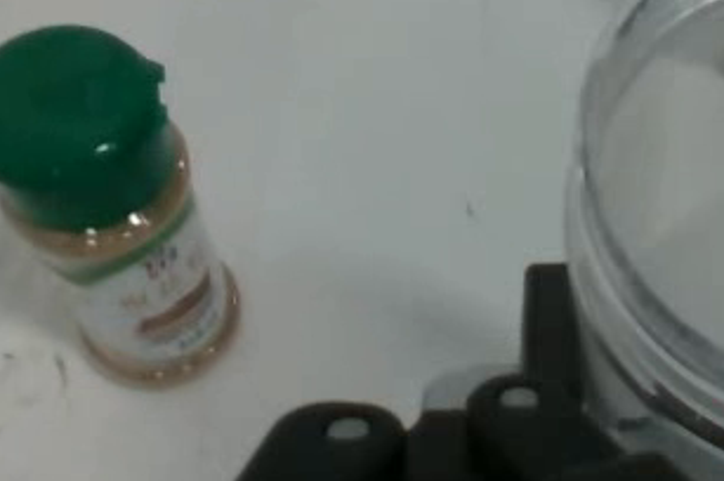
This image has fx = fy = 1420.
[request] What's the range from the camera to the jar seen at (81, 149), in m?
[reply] 0.270 m
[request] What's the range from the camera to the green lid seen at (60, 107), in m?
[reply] 0.272 m
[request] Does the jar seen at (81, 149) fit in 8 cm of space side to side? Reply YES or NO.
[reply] YES
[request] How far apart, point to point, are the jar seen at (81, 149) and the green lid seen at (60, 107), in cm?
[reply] 1.0 cm
